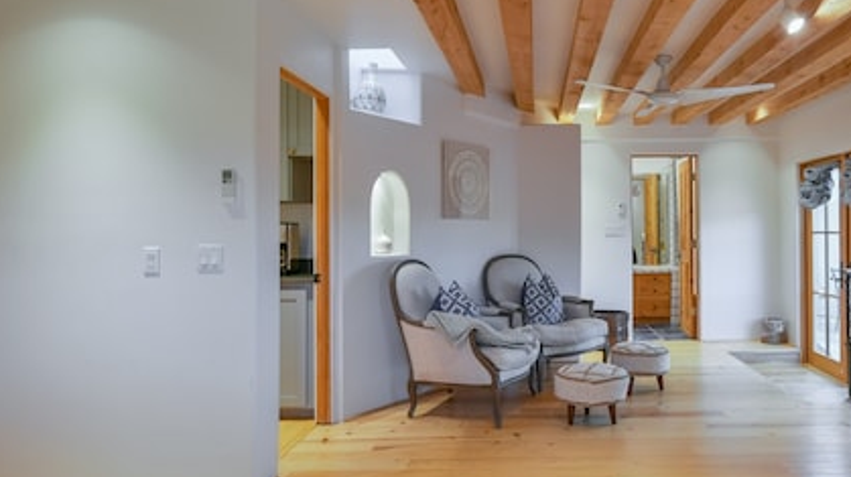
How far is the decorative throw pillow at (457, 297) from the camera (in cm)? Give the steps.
Edges: (431, 307), (478, 307)
True size: about 33.5 cm
Apparent size = 478 - 431 = 47 px
Focal length: about 560 px
Depth = focal length * true size / apparent size = 560 * 33.5 / 47 = 399.1 cm
